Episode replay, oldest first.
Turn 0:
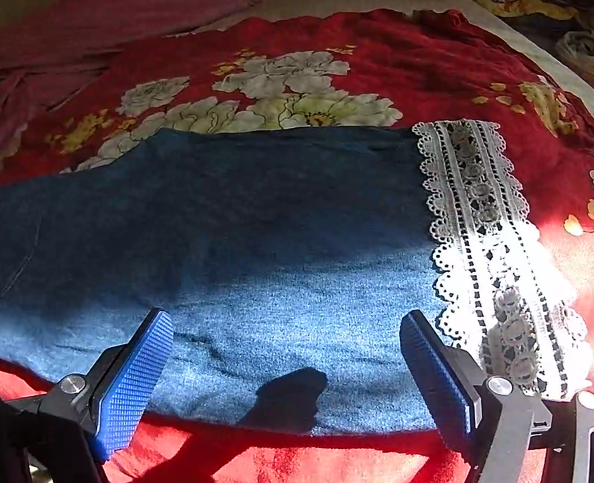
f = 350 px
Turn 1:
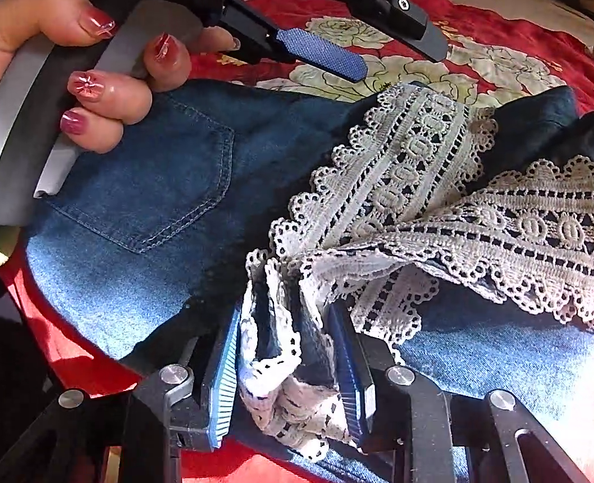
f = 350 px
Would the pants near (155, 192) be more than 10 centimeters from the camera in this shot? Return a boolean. true
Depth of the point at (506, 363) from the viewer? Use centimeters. 11.0
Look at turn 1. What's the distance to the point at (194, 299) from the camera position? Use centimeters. 14.5
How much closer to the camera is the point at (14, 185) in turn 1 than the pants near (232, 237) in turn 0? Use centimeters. 11.0
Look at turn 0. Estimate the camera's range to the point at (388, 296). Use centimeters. 16.8
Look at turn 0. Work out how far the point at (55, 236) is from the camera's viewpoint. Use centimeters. 23.9
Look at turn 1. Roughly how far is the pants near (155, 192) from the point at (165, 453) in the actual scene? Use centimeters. 15.1
